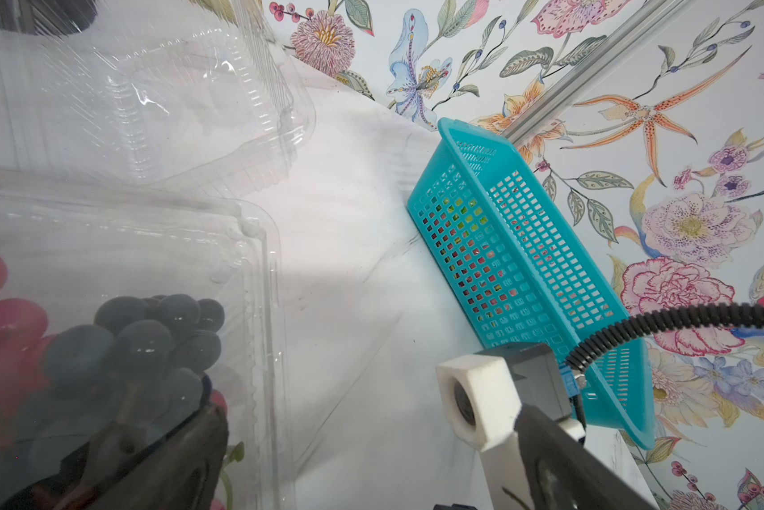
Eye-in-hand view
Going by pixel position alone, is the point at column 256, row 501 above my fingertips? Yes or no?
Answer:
No
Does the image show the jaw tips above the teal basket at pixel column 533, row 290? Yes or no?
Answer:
No
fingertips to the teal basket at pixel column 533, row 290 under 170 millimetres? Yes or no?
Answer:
No
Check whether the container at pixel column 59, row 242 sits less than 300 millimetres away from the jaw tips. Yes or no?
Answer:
Yes
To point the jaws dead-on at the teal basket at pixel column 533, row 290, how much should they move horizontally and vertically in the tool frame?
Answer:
Right: 150 millimetres, down: 67 millimetres
